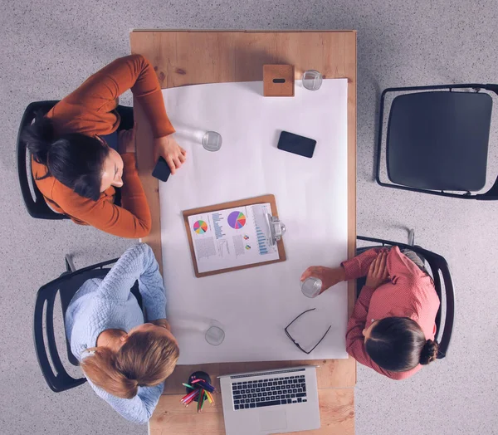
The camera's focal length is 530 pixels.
Prompt: How far back from the lens is the laptop keyboard located at column 269, row 392? Round it.
Response: 1.9 metres

Prompt: Am I right that the eyeglasses located at column 296, row 342 is wider than 0.2 metres? Write 1 for yes and 0 for no.
Response: 0

Prompt: Okay, and how long is the silver laptop located at column 270, row 401? Round it.
Response: 0.3 metres

Prompt: What distance is the wooden clipboard located at column 223, row 207 from the camera at? Round it.
Response: 1.9 metres

Prompt: Give an estimate of the overall length of the laptop keyboard located at column 269, row 392. Round it.
Response: 0.3 metres

